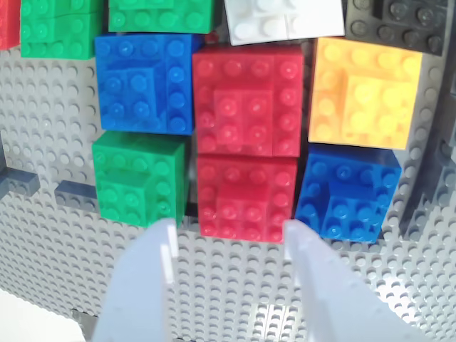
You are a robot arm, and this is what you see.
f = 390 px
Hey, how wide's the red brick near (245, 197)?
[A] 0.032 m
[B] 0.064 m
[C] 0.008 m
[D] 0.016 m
[A] 0.032 m
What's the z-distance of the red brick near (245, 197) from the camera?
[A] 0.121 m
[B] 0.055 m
[A] 0.121 m
